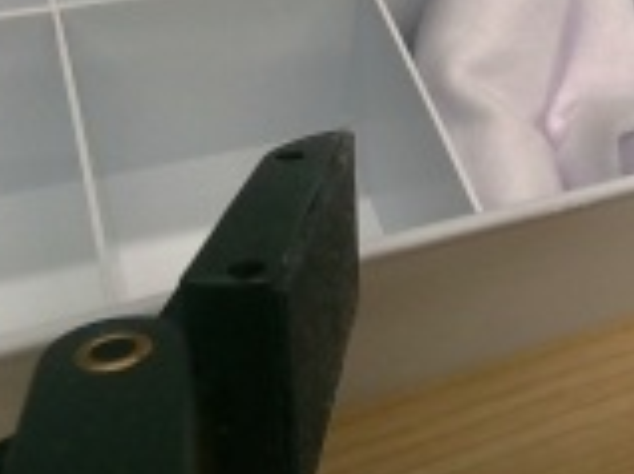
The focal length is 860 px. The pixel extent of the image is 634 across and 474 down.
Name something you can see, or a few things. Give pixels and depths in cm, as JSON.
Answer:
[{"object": "cloth", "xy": [540, 49], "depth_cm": 17.5}]

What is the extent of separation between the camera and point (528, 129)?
167mm

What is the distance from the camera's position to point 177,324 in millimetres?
73

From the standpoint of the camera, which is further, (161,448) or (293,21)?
(293,21)

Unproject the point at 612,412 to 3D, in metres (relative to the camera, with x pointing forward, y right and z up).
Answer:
(0.194, 0.068, -0.041)

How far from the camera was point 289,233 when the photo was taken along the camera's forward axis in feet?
0.26

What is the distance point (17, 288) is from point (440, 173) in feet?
0.32

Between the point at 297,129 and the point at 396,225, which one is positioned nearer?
the point at 396,225

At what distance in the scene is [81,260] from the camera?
0.20m

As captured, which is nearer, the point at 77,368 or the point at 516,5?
the point at 77,368

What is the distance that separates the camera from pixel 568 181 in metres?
0.17

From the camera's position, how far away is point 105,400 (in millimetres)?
65

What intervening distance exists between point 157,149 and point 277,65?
1.42 inches

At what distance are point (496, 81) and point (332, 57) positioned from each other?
0.147 ft

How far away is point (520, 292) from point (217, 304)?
0.09 metres

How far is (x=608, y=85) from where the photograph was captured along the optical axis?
7.00 inches

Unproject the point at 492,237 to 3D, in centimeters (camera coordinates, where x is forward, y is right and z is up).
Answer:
(12.9, 2.7, 0.0)

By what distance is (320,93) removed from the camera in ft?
0.68
